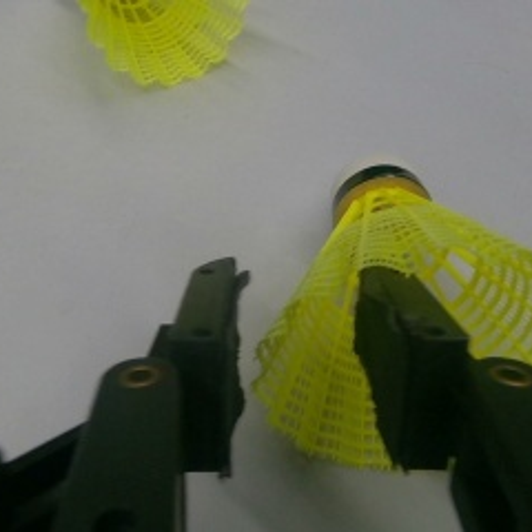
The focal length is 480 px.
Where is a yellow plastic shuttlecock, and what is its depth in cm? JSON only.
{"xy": [162, 38], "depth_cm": 19.8}
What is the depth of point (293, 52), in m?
0.205
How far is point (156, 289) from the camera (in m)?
0.138
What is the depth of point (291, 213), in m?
0.154
